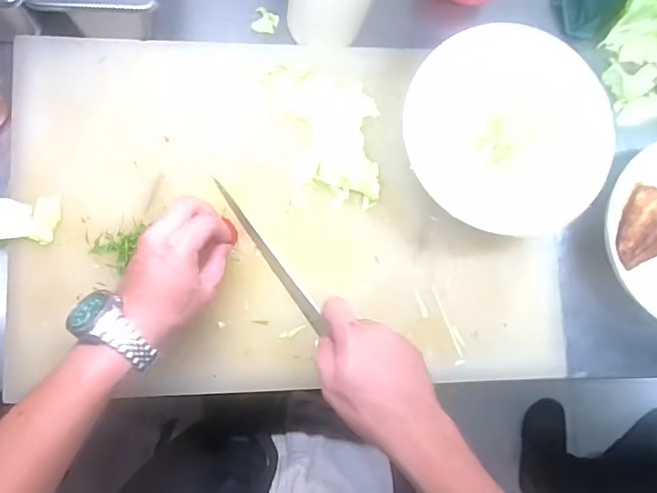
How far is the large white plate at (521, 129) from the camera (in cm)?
45.7
